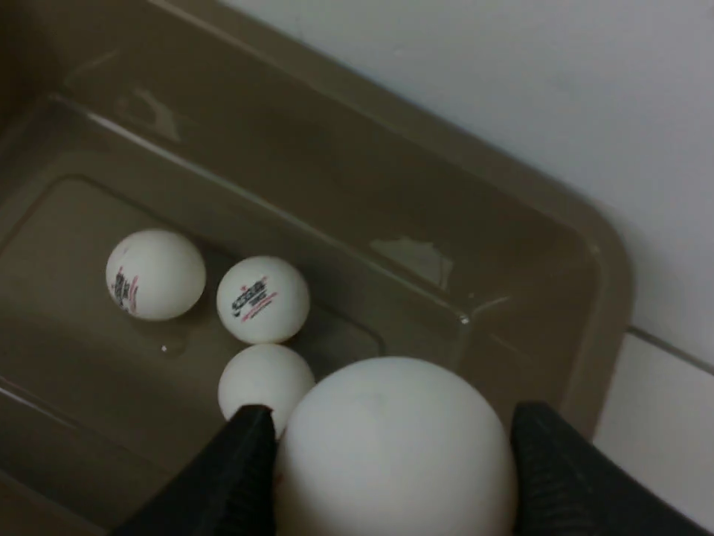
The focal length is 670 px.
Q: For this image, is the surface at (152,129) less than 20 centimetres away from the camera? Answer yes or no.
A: No
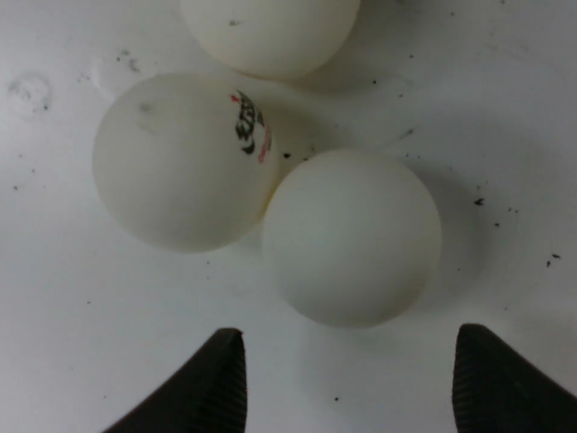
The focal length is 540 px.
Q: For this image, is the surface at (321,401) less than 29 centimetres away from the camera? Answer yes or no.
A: Yes
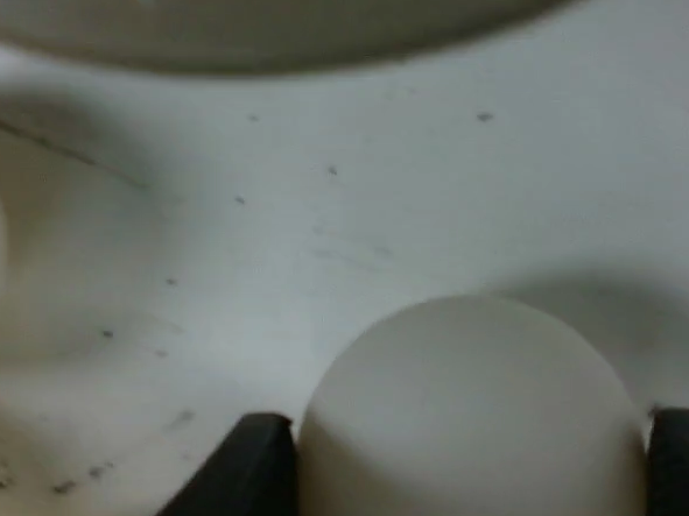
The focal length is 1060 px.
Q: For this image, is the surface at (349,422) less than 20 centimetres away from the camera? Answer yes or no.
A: Yes
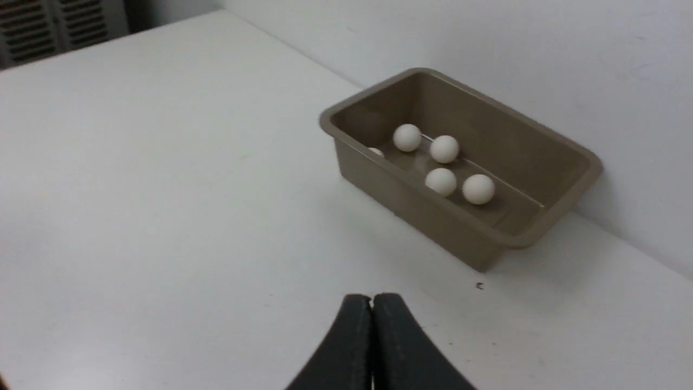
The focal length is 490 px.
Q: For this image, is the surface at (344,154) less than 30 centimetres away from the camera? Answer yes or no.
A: No
